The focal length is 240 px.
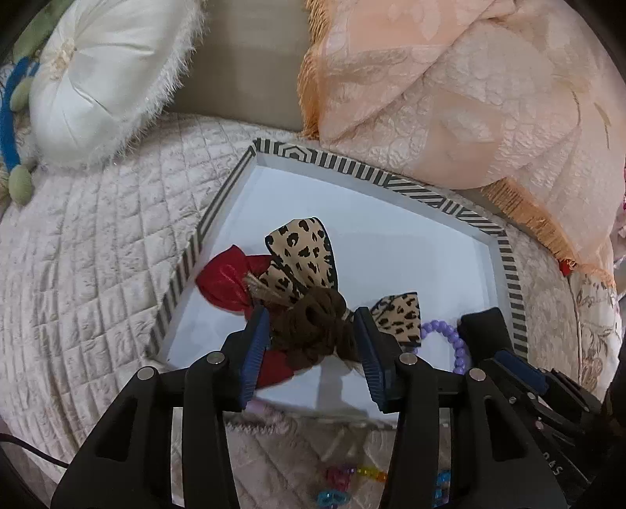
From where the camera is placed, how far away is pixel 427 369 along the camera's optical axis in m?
0.069

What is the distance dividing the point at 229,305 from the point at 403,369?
13.4cm

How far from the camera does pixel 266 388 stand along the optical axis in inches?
5.91

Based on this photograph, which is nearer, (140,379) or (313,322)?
(140,379)

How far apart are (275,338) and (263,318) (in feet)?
0.142

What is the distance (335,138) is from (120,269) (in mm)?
293

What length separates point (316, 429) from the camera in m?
0.142

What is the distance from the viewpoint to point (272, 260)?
0.163 metres

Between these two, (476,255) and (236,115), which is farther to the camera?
(236,115)

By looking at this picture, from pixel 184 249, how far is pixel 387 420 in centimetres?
19.4

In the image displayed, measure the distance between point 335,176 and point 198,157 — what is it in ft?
0.551

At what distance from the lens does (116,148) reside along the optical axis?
0.698 ft

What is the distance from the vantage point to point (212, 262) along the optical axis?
6.94 inches

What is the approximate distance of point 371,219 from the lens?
9.56 inches

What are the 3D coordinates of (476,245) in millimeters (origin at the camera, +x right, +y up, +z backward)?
(218, 15, -262)

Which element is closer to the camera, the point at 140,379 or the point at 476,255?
the point at 140,379

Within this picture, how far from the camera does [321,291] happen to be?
147 mm

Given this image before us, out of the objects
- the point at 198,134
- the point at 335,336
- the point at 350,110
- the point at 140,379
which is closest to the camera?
the point at 140,379

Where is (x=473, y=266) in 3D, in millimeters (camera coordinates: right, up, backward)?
(197, -11, -243)

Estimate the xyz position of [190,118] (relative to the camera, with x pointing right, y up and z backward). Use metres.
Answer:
(-0.200, 0.232, -0.320)

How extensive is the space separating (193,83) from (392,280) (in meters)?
0.416

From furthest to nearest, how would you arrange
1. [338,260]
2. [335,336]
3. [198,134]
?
[198,134] > [338,260] > [335,336]

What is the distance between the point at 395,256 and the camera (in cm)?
22.5
